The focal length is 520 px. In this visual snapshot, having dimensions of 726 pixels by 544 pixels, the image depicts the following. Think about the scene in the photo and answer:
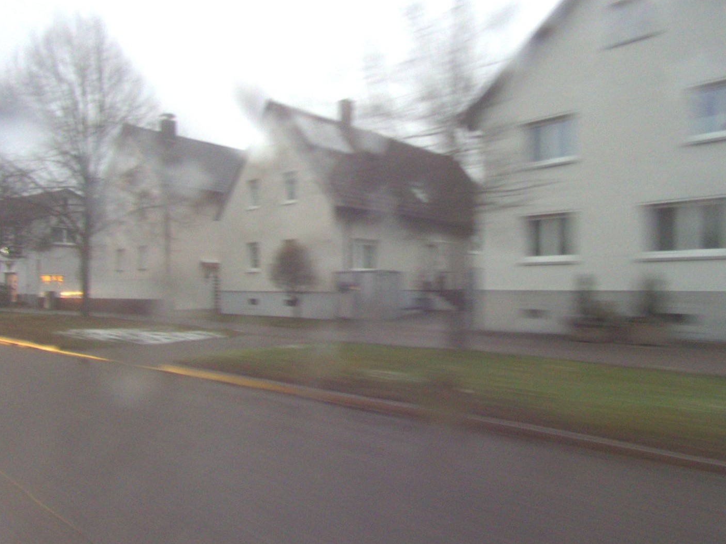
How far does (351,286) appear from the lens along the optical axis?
19.9 meters

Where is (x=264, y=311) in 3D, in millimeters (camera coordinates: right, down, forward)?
(-4396, 1727, 23075)

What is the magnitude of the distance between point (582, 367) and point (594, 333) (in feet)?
15.8

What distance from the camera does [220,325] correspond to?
1832cm

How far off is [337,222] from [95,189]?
885cm

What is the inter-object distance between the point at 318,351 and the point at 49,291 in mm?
28097

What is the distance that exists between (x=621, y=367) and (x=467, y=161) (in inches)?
175

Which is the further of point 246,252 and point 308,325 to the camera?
point 246,252

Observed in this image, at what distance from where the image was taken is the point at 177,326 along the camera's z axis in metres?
17.4

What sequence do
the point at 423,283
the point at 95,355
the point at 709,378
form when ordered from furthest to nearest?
the point at 423,283
the point at 95,355
the point at 709,378

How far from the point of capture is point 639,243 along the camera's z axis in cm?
1307

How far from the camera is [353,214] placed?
21304mm

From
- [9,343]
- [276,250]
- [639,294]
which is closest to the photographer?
[639,294]

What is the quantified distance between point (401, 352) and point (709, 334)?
7.75 meters

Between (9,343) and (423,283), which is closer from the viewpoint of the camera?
(9,343)

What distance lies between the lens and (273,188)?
22.8 m

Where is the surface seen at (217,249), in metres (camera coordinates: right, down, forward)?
(-8.56, -1.24, 30.20)

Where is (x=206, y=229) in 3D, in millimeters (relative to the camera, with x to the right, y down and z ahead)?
(-9026, -2405, 29737)

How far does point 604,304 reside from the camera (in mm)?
13467

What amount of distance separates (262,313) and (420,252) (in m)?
7.82

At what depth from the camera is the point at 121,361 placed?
1060 centimetres

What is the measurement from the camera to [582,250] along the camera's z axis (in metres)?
14.0

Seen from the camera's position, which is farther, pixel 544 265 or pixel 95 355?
pixel 544 265
